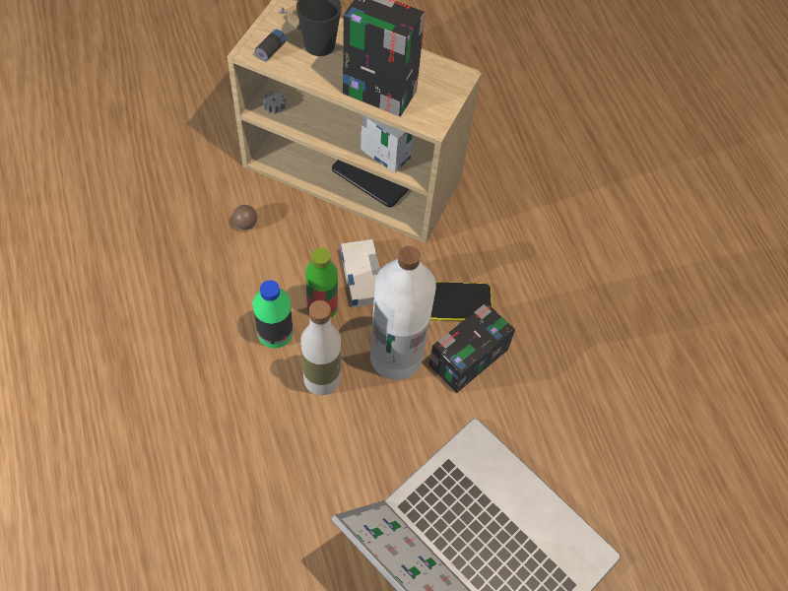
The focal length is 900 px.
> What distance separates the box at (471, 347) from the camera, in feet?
4.7 feet
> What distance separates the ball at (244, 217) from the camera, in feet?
5.2 feet
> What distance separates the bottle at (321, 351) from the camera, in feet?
4.3 feet
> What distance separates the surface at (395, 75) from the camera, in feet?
4.3 feet
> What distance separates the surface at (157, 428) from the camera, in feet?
4.6 feet
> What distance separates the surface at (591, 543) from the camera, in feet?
4.4 feet
